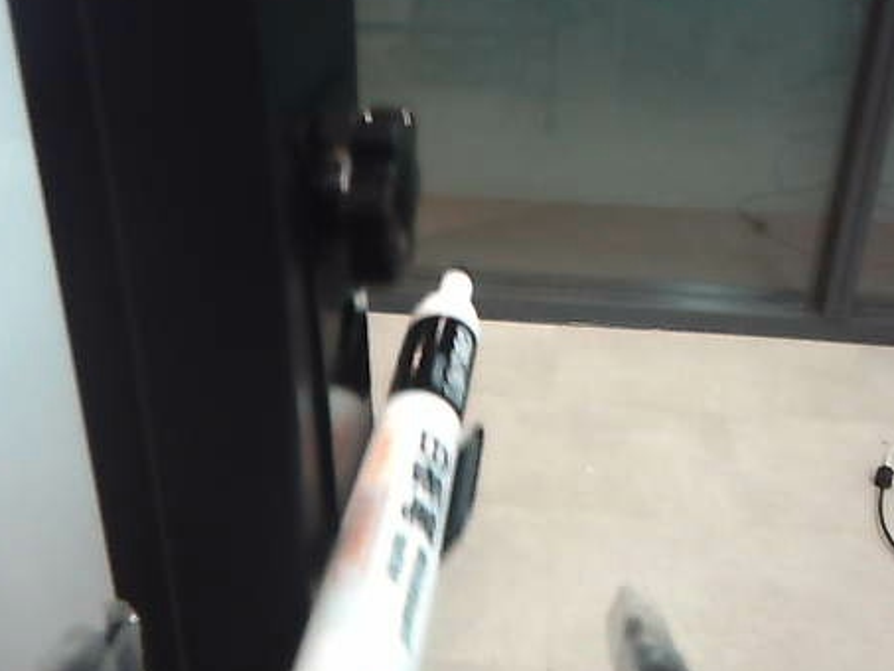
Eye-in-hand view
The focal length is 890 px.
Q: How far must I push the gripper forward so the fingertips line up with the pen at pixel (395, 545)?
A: 1.8 cm.
